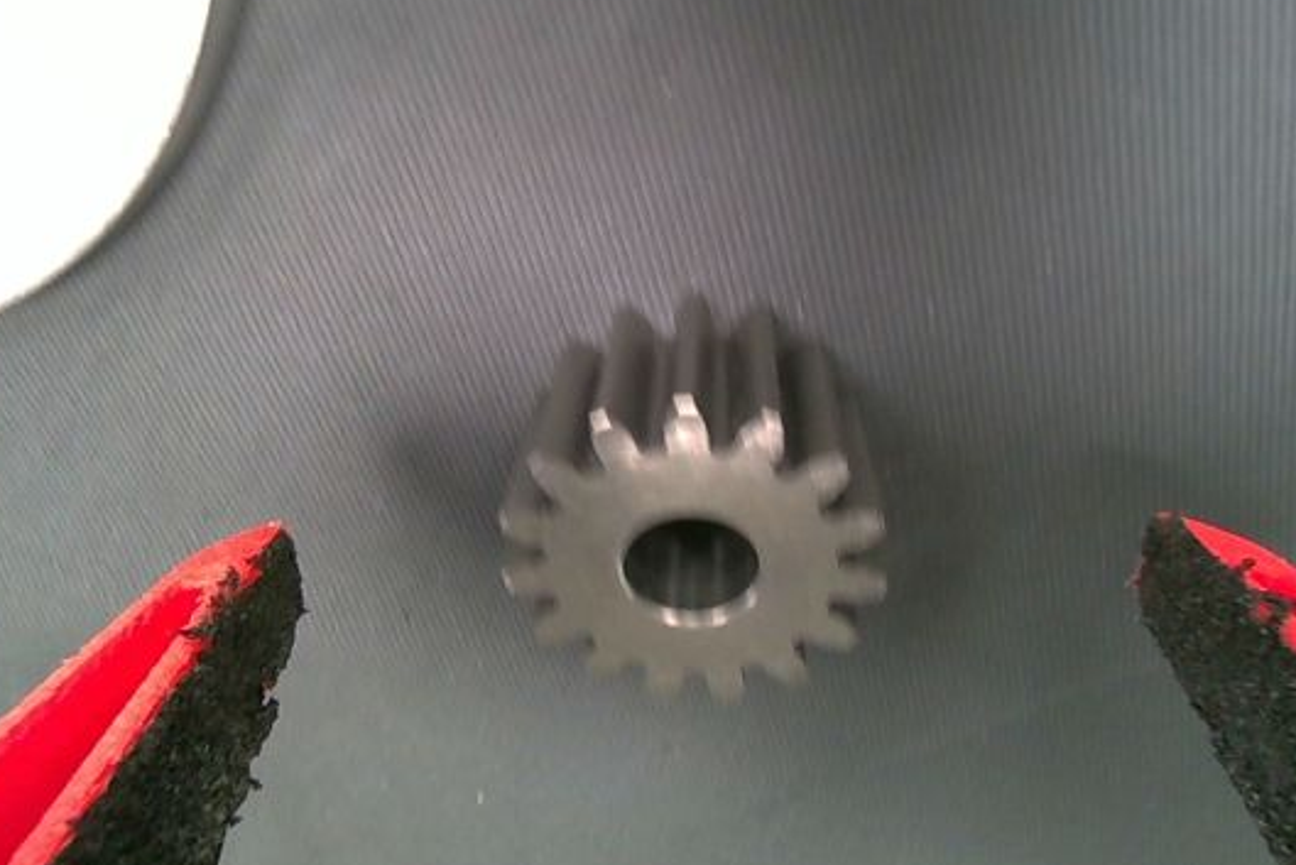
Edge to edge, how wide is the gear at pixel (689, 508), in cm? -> 3.9
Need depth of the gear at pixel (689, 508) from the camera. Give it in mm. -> 94
